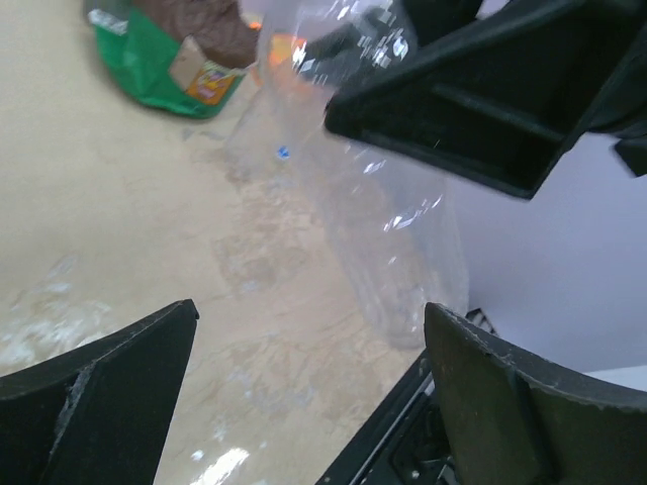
[request] If the robot picked up the bottle @ (394, 222) and set it down at the green bag @ (152, 61), would the object move farther from the camera or closer to the camera?
[reply] farther
[request] gripper right or left of the bottle @ (394, 222)?
[reply] left
[request] Say right or left: which way should the green bag @ (152, 61) move to be centred horizontally in this photo?
[reply] right
[request] In the image, should the green bag @ (152, 61) move up or down to reach the bottle @ (394, 222)?
[reply] down
